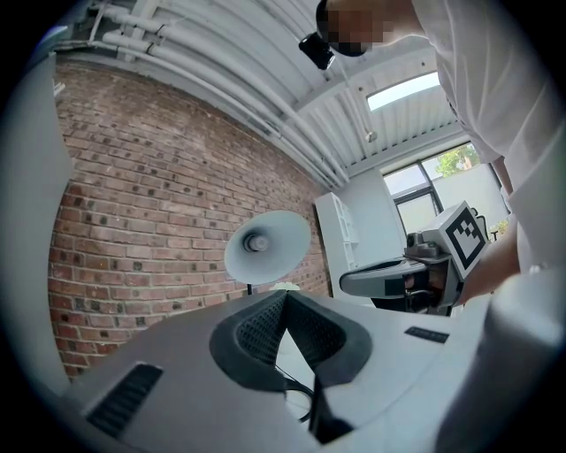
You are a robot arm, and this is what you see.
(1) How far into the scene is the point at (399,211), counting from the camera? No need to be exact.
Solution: roughly 2323 mm
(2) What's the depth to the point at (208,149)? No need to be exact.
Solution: roughly 814 mm
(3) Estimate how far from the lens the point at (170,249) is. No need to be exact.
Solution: roughly 508 mm
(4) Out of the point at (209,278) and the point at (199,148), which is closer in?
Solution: the point at (209,278)
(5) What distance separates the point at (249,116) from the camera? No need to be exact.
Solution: roughly 1247 mm
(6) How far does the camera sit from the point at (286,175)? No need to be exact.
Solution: roughly 1586 mm
